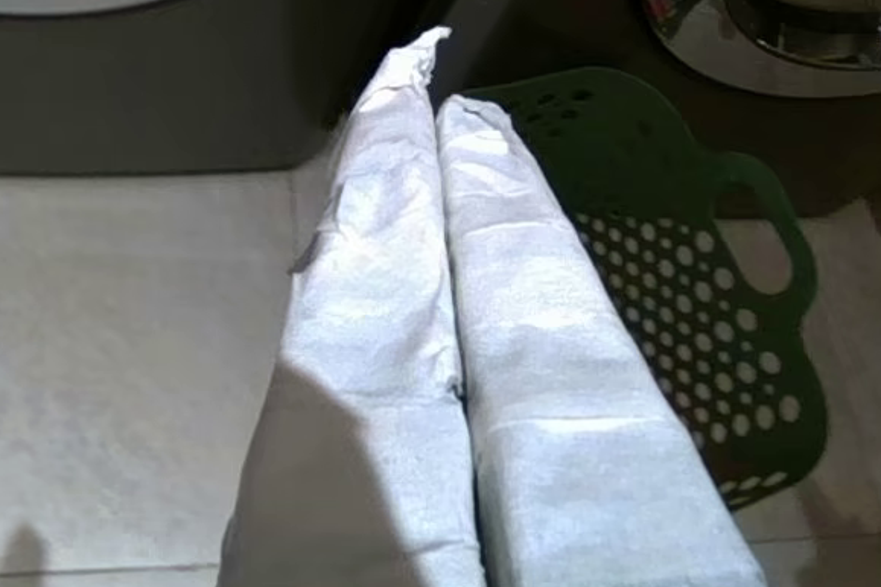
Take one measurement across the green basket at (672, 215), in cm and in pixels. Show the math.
Physical size ≈ 37.1 cm
Endpoints: (580, 69), (822, 452)
Size in the image = √((822 - 580)² + (452 - 69)²) = 453 px
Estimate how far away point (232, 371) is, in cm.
97.6
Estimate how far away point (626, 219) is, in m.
0.955
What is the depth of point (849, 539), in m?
1.086
